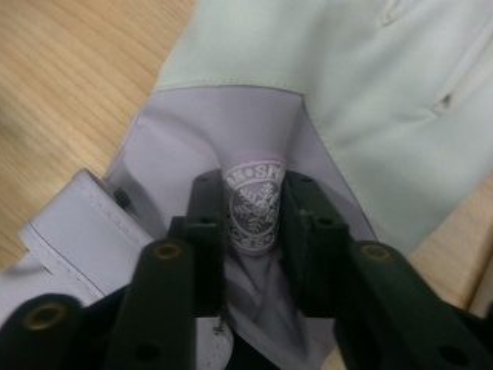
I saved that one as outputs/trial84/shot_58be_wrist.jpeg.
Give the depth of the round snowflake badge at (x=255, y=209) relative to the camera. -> 9.5 cm
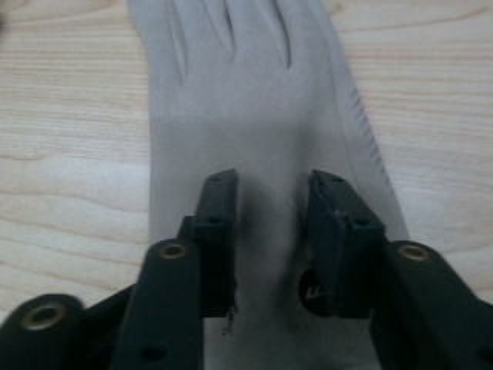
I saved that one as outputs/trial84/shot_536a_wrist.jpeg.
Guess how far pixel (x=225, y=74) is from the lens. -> 13.5 cm
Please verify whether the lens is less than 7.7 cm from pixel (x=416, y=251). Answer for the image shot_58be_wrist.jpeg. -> no
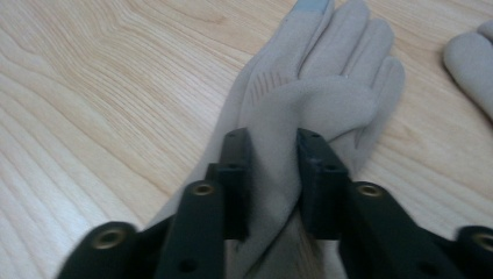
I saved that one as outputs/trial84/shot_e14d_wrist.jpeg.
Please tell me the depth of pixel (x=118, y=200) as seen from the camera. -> 10.9 cm
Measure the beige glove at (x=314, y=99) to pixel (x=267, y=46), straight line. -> 4.8 cm
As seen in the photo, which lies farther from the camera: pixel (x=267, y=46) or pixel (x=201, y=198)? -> pixel (x=267, y=46)
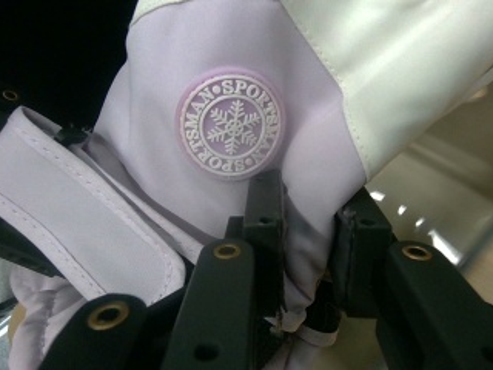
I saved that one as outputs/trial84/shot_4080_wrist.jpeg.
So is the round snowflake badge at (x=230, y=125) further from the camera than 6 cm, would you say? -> yes
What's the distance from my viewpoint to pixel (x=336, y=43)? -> 8.4 cm
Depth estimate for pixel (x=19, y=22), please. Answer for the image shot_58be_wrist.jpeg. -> 17.1 cm
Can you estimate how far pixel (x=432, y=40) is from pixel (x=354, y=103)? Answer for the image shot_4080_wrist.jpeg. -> 2.2 cm
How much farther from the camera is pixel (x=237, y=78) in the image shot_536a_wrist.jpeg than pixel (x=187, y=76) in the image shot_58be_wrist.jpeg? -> 3.3 cm
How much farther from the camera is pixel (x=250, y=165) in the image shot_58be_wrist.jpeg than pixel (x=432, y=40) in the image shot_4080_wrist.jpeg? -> 2.3 cm
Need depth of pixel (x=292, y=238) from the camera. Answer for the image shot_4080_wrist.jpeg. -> 9.3 cm
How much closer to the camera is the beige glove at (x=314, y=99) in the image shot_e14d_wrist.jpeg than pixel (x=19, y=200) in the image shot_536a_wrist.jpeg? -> 2.1 cm
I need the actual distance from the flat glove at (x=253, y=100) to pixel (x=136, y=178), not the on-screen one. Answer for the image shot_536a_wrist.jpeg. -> 5.4 cm
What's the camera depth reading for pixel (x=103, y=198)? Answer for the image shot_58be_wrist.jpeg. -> 8.1 cm
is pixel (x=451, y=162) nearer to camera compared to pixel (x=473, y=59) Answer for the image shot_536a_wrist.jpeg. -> yes
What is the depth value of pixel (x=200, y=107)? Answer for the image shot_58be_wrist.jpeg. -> 9.8 cm
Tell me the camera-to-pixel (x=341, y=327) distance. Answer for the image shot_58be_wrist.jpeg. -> 7.7 cm
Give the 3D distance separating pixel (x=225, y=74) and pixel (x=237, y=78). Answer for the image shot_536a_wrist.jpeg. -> 0.6 cm
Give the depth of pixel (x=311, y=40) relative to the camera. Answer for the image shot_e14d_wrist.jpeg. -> 13.6 cm
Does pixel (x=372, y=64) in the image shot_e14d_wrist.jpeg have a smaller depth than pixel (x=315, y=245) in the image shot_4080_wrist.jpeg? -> no
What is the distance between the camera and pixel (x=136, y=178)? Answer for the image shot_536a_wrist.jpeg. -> 12.9 cm
